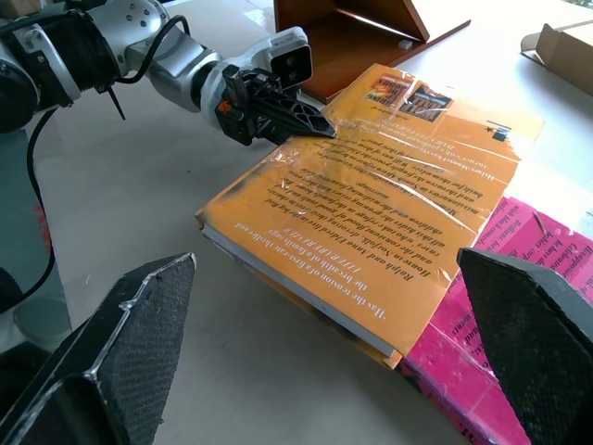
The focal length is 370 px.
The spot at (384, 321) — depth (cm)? 17.7 centimetres or so.
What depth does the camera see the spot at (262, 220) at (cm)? Roughly 22.8 centimetres from the viewpoint.
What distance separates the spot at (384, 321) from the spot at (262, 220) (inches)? It's about 3.7 inches.
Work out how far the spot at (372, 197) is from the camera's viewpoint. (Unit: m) 0.231 metres.
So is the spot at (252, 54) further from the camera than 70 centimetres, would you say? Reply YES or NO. NO
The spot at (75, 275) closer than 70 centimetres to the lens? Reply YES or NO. YES
